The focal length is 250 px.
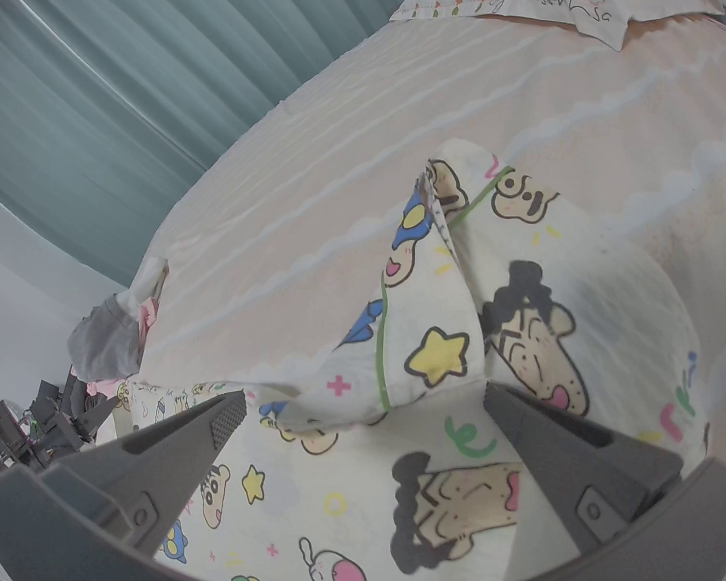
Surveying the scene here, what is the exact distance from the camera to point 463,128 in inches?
6.10

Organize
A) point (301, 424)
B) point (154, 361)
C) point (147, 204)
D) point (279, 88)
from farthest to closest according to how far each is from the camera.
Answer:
point (147, 204) > point (279, 88) > point (154, 361) > point (301, 424)

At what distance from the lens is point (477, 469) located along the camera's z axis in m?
0.067

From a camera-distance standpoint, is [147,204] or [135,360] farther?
[147,204]

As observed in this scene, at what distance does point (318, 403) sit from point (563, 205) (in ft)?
0.401

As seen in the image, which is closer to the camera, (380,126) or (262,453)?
(262,453)

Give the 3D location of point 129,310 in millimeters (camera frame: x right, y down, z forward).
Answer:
(-462, 49, 380)

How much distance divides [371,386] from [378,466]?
0.038m

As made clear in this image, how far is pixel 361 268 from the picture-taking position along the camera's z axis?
14.9cm

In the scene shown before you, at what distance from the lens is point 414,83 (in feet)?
0.771

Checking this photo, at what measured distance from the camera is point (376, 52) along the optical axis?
0.423 m

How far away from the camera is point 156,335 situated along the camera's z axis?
330 millimetres

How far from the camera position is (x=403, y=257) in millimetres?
111

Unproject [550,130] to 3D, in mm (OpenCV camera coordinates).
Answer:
(116, -95, 113)

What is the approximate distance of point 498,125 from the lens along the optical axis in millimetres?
137

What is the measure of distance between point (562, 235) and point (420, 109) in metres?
0.198

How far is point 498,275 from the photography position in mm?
84

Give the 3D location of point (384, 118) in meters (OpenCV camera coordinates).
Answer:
(0.024, -0.180, 0.228)

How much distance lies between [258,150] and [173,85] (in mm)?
1018

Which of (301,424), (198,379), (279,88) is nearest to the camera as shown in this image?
(301,424)

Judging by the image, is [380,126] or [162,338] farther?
[162,338]

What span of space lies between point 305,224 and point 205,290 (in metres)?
0.167

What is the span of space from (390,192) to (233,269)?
19.0 centimetres
